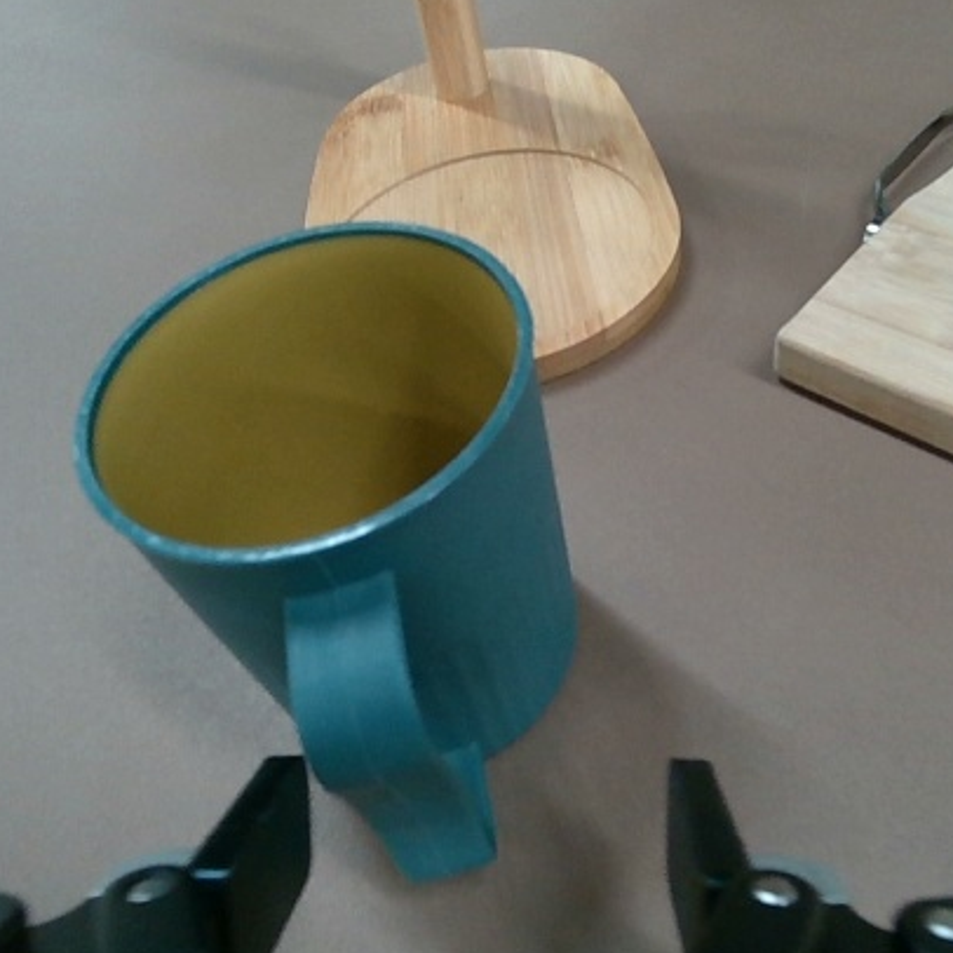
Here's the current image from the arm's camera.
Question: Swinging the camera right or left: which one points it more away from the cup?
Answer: right

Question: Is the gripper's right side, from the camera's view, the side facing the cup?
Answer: no

